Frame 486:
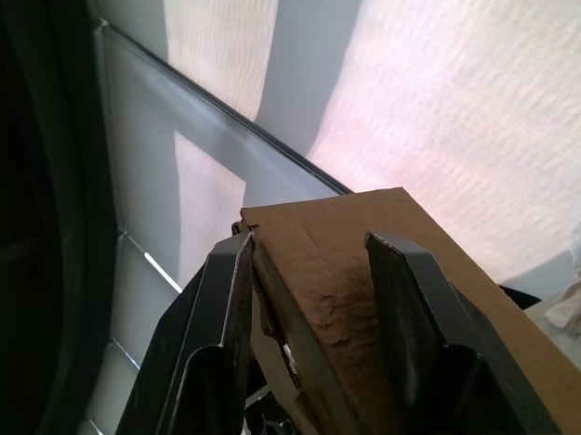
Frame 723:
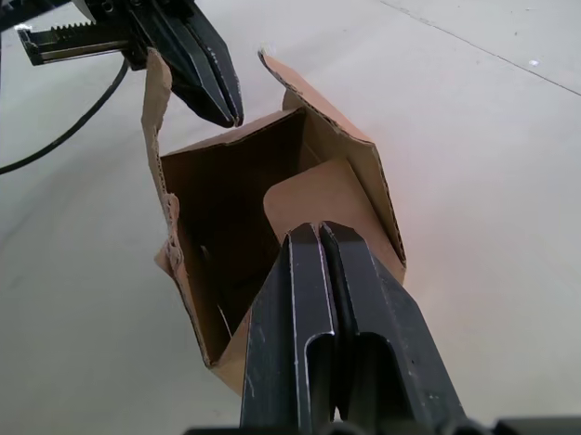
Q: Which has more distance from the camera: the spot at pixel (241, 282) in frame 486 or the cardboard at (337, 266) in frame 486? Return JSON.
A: {"estimate": "cardboard at (337, 266) in frame 486"}
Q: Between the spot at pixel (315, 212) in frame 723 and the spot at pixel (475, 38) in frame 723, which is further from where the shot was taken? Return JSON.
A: {"estimate": "spot at pixel (475, 38) in frame 723"}
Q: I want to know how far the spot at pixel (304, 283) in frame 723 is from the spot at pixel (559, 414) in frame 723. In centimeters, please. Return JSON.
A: {"estimate_cm": 14.1}
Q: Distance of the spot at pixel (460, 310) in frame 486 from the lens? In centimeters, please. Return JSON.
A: {"estimate_cm": 6.6}
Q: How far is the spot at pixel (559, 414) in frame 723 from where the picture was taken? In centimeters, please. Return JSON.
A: {"estimate_cm": 13.8}
